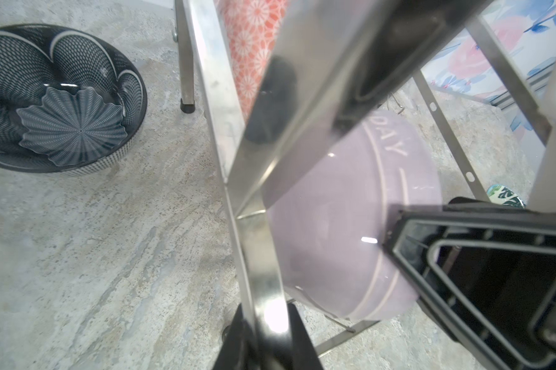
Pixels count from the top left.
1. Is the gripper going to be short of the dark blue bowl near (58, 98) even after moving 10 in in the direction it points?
No
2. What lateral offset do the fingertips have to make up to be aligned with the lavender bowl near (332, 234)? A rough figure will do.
Roughly 1 in to the right.
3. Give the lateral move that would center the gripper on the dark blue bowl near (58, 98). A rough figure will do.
I'd say 7 in to the left.
